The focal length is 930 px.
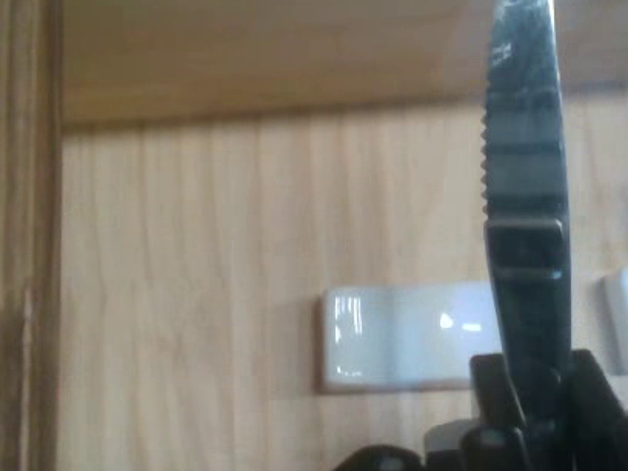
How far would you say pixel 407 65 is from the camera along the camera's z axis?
0.294 m

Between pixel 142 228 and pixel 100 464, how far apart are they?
0.254 feet

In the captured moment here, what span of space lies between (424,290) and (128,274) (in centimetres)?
9.9

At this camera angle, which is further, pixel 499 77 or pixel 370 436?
pixel 370 436

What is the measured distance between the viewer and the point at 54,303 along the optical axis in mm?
211

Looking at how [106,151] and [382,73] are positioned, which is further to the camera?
[106,151]

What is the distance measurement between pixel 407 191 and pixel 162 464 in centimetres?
11.9

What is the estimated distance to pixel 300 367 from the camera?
0.986 ft

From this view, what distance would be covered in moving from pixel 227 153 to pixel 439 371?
0.345ft

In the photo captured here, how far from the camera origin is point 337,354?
28.4 cm

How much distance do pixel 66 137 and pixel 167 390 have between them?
95 millimetres

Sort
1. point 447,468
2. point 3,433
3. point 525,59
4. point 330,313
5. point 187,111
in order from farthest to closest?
1. point 187,111
2. point 330,313
3. point 3,433
4. point 525,59
5. point 447,468

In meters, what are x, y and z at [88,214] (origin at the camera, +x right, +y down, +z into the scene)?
(-0.076, -0.007, 0.320)

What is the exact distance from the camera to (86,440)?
0.300m

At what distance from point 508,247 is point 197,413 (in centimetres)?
16.3

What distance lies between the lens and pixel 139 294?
31.1cm

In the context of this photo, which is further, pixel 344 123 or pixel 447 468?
pixel 344 123

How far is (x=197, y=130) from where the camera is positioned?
32.4cm

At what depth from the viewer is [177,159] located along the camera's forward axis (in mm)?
322

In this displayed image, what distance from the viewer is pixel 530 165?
0.161 m

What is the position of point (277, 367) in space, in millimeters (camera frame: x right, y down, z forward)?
(-12, 43, 301)

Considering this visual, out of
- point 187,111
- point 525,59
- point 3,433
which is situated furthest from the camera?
point 187,111

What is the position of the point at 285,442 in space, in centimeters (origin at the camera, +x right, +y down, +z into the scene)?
(-0.9, 6.6, 29.5)
